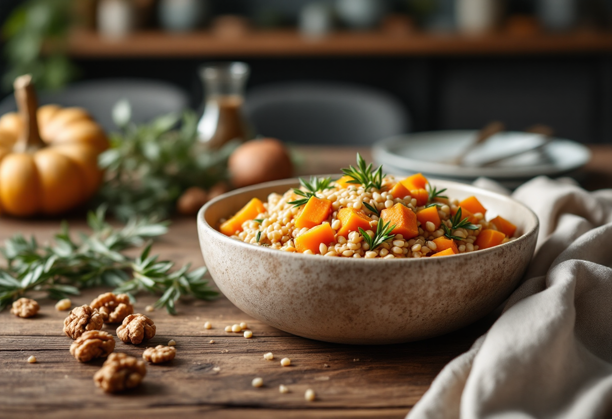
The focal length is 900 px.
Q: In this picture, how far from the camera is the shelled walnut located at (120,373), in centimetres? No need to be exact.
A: 55 centimetres
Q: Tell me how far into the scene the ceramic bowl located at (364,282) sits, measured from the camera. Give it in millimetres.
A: 560 millimetres
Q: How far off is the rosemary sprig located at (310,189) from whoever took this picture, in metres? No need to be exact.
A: 0.65 metres
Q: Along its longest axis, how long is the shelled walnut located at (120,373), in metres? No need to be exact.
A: 0.03 metres
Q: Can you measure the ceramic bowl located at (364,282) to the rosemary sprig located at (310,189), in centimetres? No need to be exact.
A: 11 centimetres
